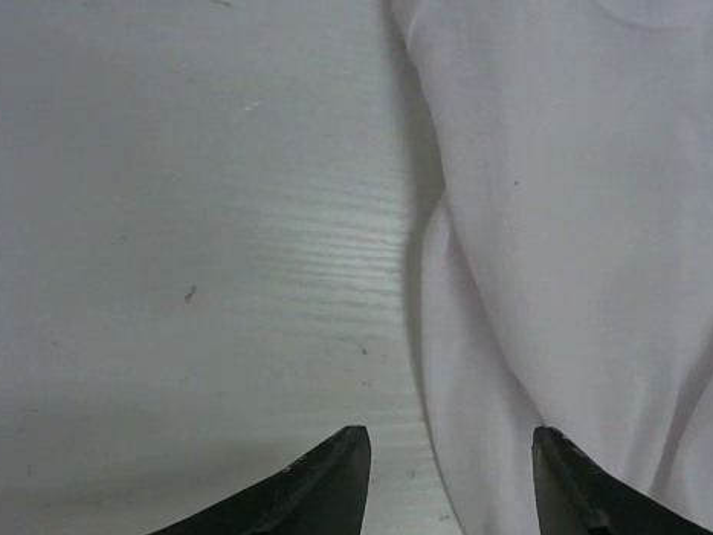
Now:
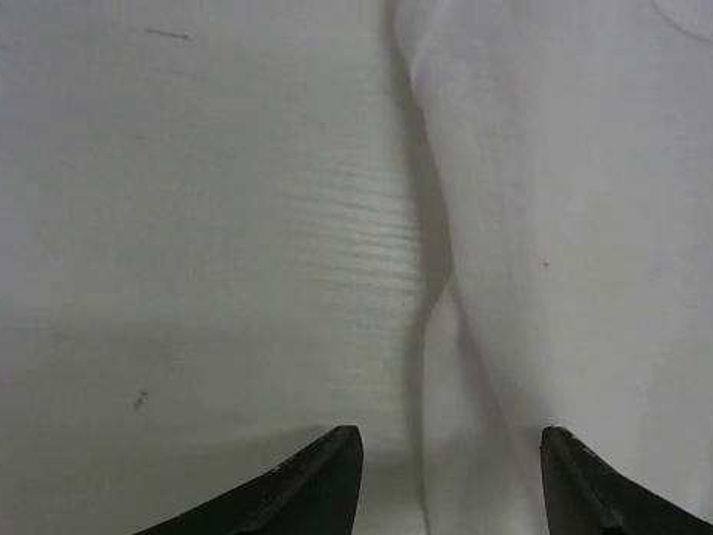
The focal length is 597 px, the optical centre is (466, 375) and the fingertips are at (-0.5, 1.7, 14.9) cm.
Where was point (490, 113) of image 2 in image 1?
[471, 67]
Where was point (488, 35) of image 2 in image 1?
[467, 10]
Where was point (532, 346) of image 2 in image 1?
[507, 254]
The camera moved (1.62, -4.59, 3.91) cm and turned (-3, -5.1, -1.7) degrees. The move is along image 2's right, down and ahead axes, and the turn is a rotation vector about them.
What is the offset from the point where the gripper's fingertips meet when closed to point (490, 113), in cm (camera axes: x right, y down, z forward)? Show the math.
Match in image 1: (471, 67)
Lens distortion: small
Without the rotation = (471, 67) rotated by (3, 5.1, 1.7) degrees = (535, 26)
Disparity in y = 26 - 113 = -87 px
Pixels from centre = 26 - 375 = -349 px
Depth = (focal length · move down - pixels from centre · move ahead) / disparity = (597 · (-4.59) - (-349) · 3.91) / (-87) = (-2740.23 - (-1364.59)) / (-87) = -1375.64 / (-87) = 15.8 cm
Right of the camera = (x - centre x) · depth / focal length = (490 - 466) · 15.8 / 597 = 0.6 cm
Down from the camera = (y - centre y) · depth / focal length = (113 - 375) · 15.8 / 597 = -6.9 cm
From the fingertips = (right, down, depth) - fingertips = (0.6, -6.9, 15.8) - (-0.5, 1.7, 14.9) = (1.1, -8.6, 0.9) cm
Between the fingers? no
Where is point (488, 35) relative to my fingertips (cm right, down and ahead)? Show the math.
Match in image 1: (467, 10)
Lens distortion: small
Without the rotation = (467, 10) rotated by (3, 5.1, 1.7) degrees = (533, -35)
Disparity in y = -35 - 35 = -70 px
Pixels from centre = -35 - 375 = -410 px
Depth = (focal length · move down - pixels from centre · move ahead) / disparity = (597 · (-4.59) - (-410) · 3.91) / (-70) = (-2740.23 - (-1603.1)) / (-70) = -1137.13 / (-70) = 16.2 cm
Right of the camera = (x - centre x) · depth / focal length = (488 - 466) · 16.2 / 597 = 0.6 cm
Down from the camera = (y - centre y) · depth / focal length = (35 - 375) · 16.2 / 597 = -9.2 cm
From the fingertips = (right, down, depth) - fingertips = (0.6, -9.2, 16.2) - (-0.5, 1.7, 14.9) = (1.1, -10.9, 1.3) cm
Between the fingers? no
